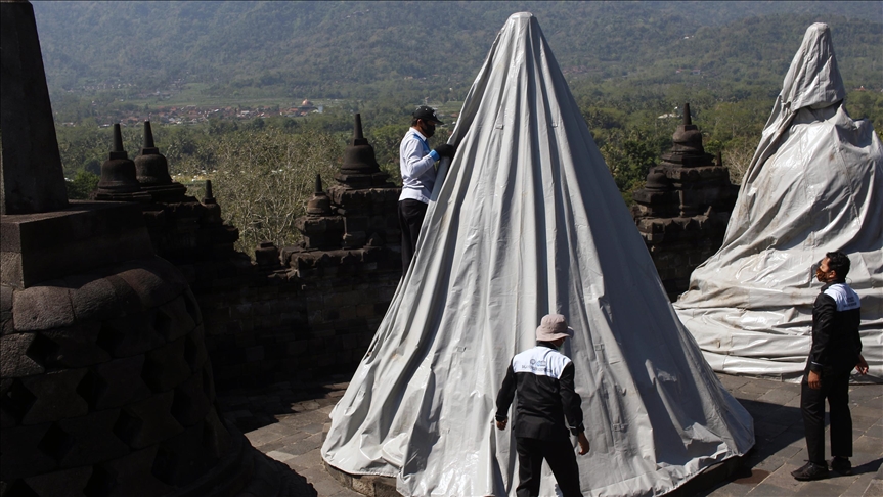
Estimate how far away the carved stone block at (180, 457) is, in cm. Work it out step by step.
Edges: (152, 471), (213, 438)
Physical span ≈ 24.8 cm
Apparent span = √((213 − 152)² + (471 − 438)²) = 69 px
Focal length ≈ 890 px
Depth = focal length × physical span / apparent span = 890 × 24.8 / 69 = 319.9 cm
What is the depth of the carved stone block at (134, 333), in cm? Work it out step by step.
Edges: (96, 343), (155, 328)
Physical span ≈ 20.6 cm
Apparent span = √((155 − 96)² + (343 − 328)²) = 61 px
Depth = focal length × physical span / apparent span = 890 × 20.6 / 61 = 300.6 cm
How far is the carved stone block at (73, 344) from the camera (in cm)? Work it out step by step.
Edges: (27, 352), (97, 339)
Physical span ≈ 22.8 cm
Apparent span = √((97 − 27)² + (352 − 339)²) = 71 px
Depth = focal length × physical span / apparent span = 890 × 22.8 / 71 = 285.8 cm
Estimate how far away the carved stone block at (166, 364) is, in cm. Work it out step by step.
Edges: (187, 336), (153, 392)
Physical span ≈ 23.0 cm
Apparent span = √((187 − 153)² + (392 − 336)²) = 66 px
Depth = focal length × physical span / apparent span = 890 × 23.0 / 66 = 310.2 cm
